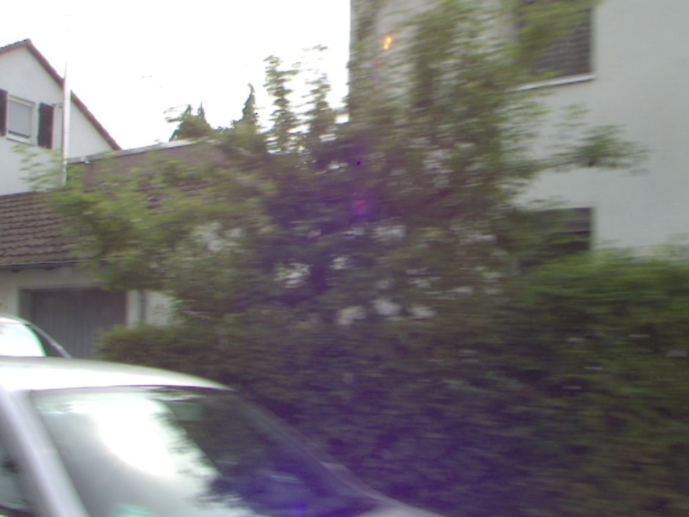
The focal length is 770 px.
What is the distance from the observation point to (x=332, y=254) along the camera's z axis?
5.91 metres

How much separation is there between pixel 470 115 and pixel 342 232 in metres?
1.68

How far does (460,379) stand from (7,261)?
884 centimetres

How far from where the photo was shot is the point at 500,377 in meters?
5.13

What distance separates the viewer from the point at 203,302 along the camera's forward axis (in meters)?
5.98

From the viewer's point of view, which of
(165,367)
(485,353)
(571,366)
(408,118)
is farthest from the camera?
(165,367)

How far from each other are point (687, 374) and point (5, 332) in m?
8.02

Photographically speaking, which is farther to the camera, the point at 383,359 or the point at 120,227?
the point at 120,227

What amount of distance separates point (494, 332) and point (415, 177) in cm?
180

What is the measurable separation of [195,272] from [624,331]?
3582mm

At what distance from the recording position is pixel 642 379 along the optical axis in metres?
4.64

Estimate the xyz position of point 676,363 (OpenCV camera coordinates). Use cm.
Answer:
(182, 56, 427)

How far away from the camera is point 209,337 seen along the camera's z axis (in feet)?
19.2

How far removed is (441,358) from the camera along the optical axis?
4.90 meters

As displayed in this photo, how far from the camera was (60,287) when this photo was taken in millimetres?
11232

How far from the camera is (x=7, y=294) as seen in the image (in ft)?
38.9

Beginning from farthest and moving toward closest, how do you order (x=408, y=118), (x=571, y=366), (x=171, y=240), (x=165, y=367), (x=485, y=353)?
(x=171, y=240) > (x=165, y=367) > (x=408, y=118) > (x=485, y=353) > (x=571, y=366)

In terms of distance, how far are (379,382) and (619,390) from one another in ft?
4.94

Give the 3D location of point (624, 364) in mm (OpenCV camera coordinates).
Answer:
(1553, 566, 4307)

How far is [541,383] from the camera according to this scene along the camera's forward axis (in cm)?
475

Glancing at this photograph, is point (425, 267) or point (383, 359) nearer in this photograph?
point (383, 359)

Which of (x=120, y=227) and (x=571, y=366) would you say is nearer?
(x=571, y=366)

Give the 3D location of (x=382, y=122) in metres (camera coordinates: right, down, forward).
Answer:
(0.24, -0.85, 5.11)
